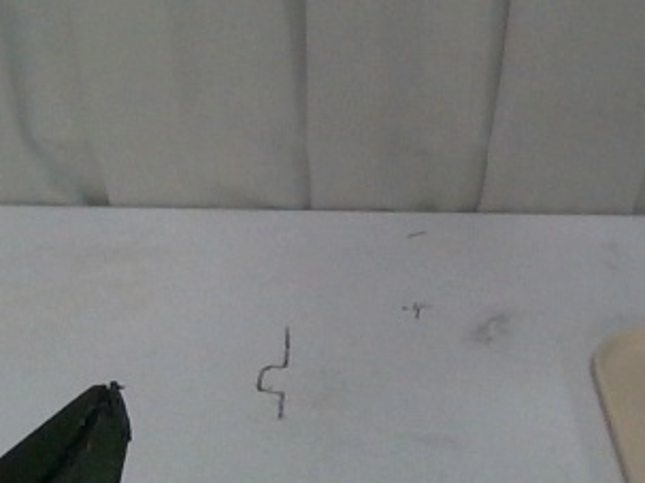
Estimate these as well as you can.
At what distance from the camera does the spot at (399, 28) appear? about 50.2 centimetres
The spot at (252, 28) is how far from the camera? about 50.9 centimetres
Please tell me the depth of the spot at (639, 409) as seen from the camera. about 44.6 centimetres
Tell me how far into the scene the spot at (401, 343) sits, measured from the camera. about 49.6 centimetres
From the camera, how far is the spot at (494, 126)? about 54.9 centimetres
From the camera, how far is the spot at (422, 137)? about 55.9 centimetres
